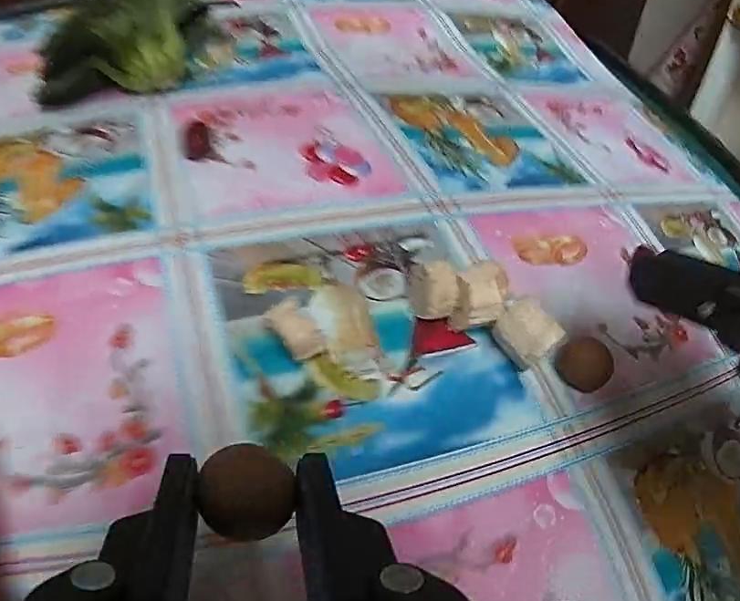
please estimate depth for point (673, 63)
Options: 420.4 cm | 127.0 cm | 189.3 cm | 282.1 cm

127.0 cm

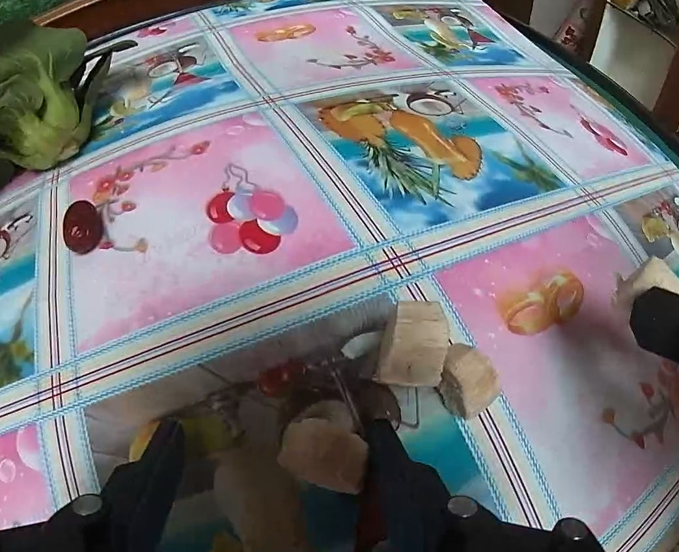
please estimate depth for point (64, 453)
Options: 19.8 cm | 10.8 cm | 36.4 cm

10.8 cm

